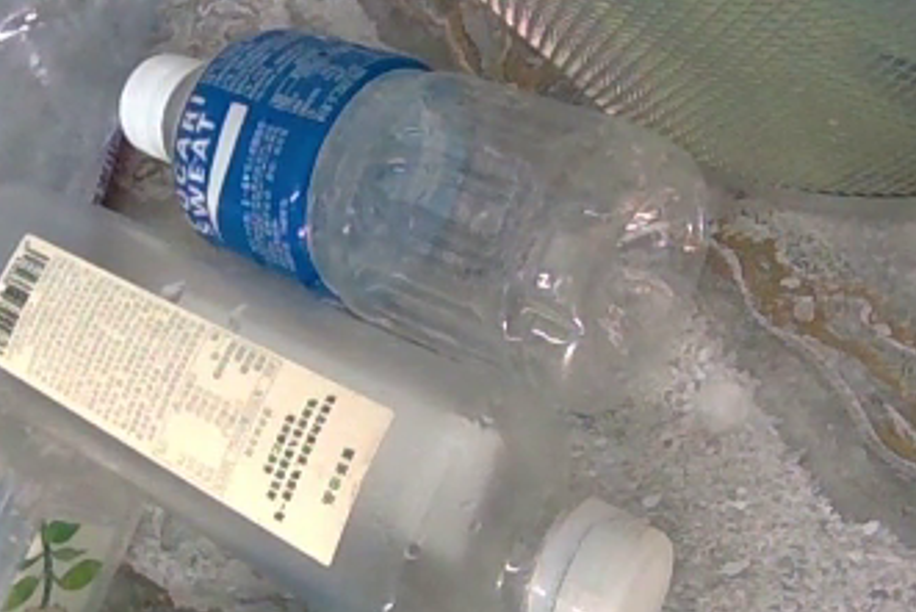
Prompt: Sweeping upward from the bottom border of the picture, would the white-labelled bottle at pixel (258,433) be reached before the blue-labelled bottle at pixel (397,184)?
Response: yes

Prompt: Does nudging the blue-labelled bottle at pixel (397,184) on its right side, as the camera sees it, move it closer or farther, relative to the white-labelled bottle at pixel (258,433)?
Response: closer

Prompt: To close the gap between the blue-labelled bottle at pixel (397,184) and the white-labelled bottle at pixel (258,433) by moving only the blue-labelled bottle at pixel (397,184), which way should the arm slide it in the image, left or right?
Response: left

